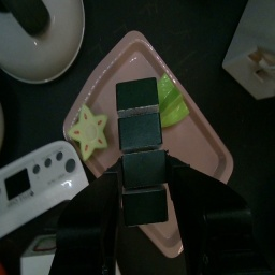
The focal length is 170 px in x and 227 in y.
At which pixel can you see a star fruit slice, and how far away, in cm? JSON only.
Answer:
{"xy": [90, 128], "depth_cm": 19.9}

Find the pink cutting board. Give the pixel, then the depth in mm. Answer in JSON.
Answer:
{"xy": [204, 141], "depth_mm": 246}

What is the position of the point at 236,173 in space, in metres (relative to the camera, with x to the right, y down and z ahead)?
(0.153, 0.040, 0.258)

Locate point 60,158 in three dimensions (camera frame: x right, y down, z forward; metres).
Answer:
(-0.093, 0.018, 0.201)

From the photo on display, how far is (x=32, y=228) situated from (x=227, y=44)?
32.4cm

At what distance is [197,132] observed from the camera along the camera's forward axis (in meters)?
0.244

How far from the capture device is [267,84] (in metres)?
0.207

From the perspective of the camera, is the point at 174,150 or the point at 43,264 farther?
the point at 174,150

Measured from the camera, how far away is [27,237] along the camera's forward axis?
8.22 inches

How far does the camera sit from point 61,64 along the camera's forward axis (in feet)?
0.675

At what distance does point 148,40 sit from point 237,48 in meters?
0.114

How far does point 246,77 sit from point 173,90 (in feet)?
0.355

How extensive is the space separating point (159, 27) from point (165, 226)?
0.212 metres

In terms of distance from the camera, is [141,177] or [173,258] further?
[173,258]

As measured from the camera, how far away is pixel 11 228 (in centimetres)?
19.0

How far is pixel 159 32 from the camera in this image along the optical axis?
23.4 cm

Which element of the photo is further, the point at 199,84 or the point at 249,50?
the point at 199,84

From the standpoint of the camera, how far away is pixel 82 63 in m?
0.224

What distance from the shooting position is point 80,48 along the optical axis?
0.223 metres
